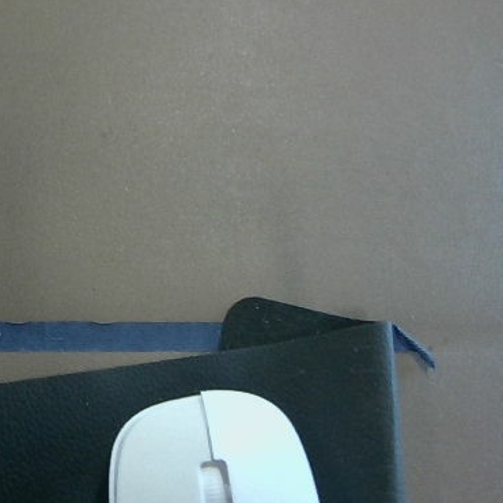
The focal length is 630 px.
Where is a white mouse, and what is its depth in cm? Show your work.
Location: (210, 473)
Edge pixels: (110, 469), (310, 469)
Apparent size = 310 - 110 = 200 px
True size ~ 5.6 cm
Distance = focal length * true size / apparent size = 630 * 5.6 / 200 = 17.6 cm
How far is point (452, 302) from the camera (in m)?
0.230
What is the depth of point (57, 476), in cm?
19.1
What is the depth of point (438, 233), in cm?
24.0
